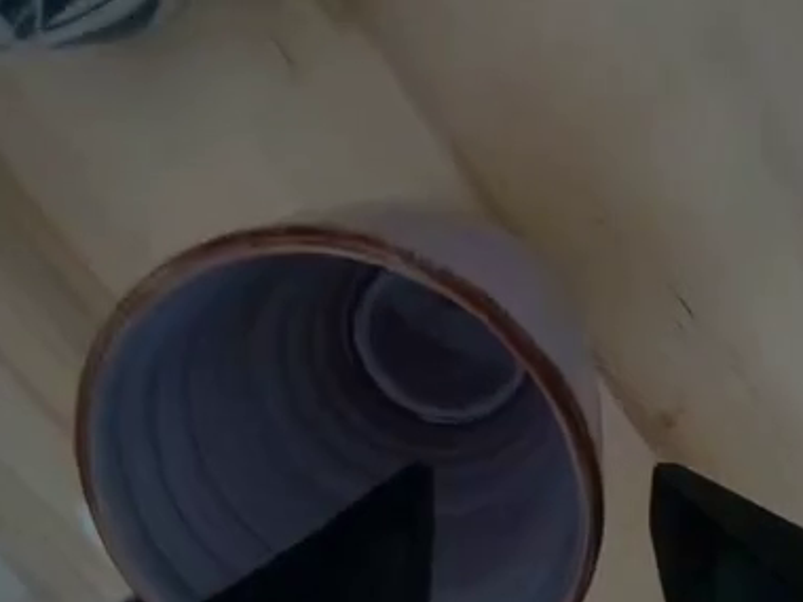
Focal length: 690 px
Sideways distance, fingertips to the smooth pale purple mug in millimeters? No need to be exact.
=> left by 49 mm
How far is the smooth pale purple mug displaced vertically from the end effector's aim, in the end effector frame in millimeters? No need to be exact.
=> up by 2 mm
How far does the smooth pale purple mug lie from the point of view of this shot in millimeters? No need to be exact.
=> about 183 mm
